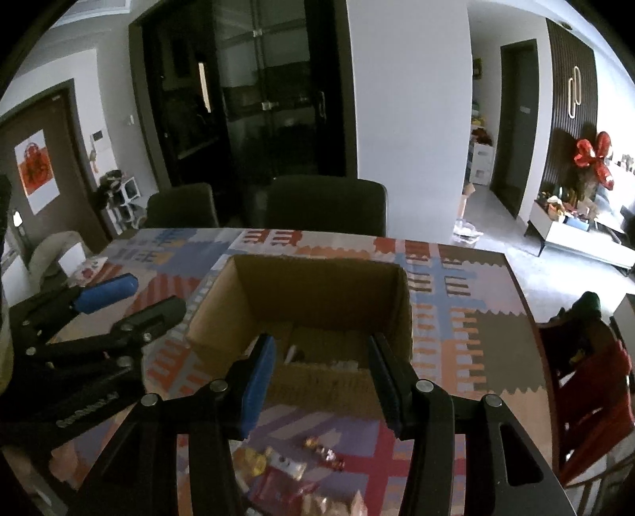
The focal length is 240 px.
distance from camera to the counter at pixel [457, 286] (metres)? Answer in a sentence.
It's 0.452 metres away.
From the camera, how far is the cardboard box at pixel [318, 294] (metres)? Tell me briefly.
Somewhere near 0.342 metres.
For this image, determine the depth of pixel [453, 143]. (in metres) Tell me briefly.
Close to 0.994 metres.
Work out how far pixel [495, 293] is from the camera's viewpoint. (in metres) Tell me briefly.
Roughly 0.424 metres.
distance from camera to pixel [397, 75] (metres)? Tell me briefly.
Estimated at 0.838 metres.
